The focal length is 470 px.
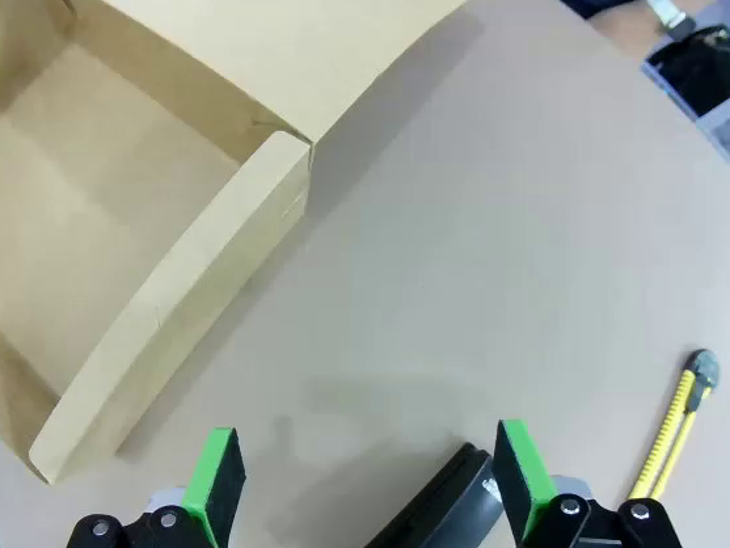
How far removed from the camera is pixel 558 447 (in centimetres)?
26.9

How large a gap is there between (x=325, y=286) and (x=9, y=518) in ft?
0.822

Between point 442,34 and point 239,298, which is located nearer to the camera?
point 239,298

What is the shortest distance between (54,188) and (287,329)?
17.5cm

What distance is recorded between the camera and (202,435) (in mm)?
239

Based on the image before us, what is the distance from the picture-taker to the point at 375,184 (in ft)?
0.927

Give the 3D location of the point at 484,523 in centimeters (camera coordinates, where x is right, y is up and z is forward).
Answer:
(6.2, -12.7, 21.5)

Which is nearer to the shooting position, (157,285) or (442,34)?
(157,285)

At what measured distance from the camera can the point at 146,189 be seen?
26.1cm

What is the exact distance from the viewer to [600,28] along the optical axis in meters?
0.382

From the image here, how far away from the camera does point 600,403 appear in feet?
0.916

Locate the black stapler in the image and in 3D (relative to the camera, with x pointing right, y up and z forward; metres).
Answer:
[420,531], at (0.028, -0.130, 0.215)

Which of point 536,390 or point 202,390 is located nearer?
point 202,390

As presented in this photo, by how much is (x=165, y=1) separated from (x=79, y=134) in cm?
11.5

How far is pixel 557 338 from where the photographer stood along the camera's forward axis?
0.282 metres

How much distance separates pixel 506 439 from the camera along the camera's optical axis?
0.392 ft

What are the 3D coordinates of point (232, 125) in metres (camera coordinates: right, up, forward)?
(-0.068, 0.077, 0.230)

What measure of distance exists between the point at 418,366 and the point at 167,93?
0.714 feet
